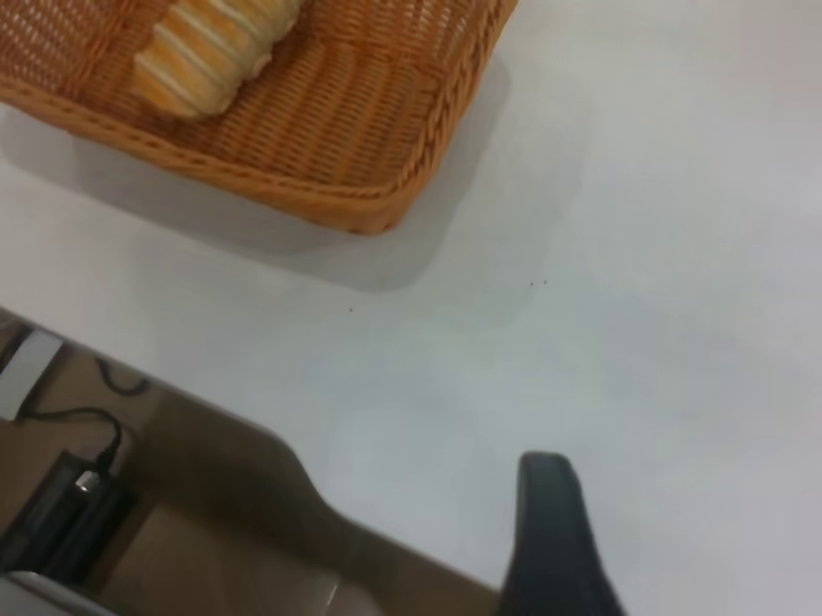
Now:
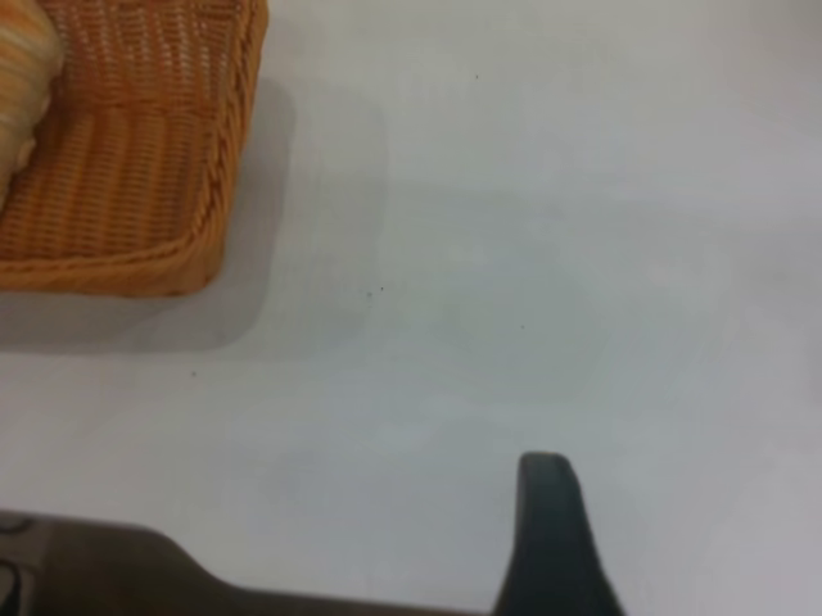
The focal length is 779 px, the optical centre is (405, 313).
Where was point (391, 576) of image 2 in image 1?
[478, 553]
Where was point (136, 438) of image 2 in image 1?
[286, 351]
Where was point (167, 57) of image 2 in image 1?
[410, 8]
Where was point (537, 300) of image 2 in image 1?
[696, 339]
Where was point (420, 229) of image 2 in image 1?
[599, 235]
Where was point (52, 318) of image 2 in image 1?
[241, 222]
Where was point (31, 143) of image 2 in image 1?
[267, 57]
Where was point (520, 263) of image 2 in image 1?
[690, 298]
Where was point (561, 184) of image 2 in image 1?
[756, 231]
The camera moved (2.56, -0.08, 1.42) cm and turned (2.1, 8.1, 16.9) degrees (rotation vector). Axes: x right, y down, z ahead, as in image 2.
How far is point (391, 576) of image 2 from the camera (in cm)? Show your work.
In image 1: (478, 553)
Lens distortion: small
With the camera's turn undone = (478, 553) rotated by (-2.1, -8.1, -16.9) degrees = (440, 566)
Disparity in x = 440 - 391 = 49 px
Pixels from centre = 440 - 405 = 35 px
Depth = (focal length · move right - pixels from centre · move ahead) / disparity = (779 · 2.56 - 35 · 1.42) / 49 = (1994.24 - 49.7) / 49 = 1944.54 / 49 = 39.7 cm
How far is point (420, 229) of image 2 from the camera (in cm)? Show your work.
In image 1: (599, 235)
Lens distortion: small
With the camera's turn undone = (599, 235) rotated by (-2.1, -8.1, -16.9) degrees = (460, 229)
Disparity in x = 460 - 420 = 40 px
Pixels from centre = 460 - 405 = 55 px
Depth = (focal length · move right - pixels from centre · move ahead) / disparity = (779 · 2.56 - 55 · 1.42) / 40 = (1994.24 - 78.1) / 40 = 1916.14 / 40 = 47.9 cm
